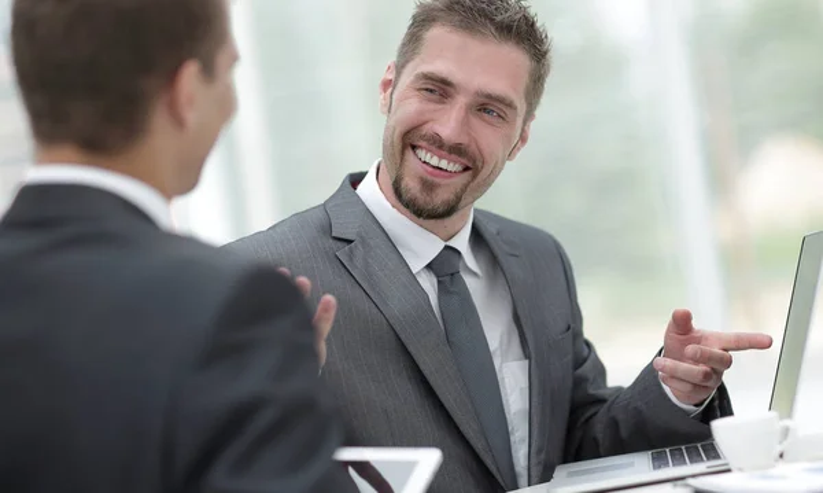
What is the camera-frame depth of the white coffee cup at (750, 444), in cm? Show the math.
Edge pixels: (710, 427), (790, 427)
True size parallel to the image plane: about 6.6 cm
Size in the image = 790 - 710 = 80 px
Focal length: about 1860 px
Distance from the camera = focal length * true size / size in the image = 1860 * 6.6 / 80 = 153.4 cm
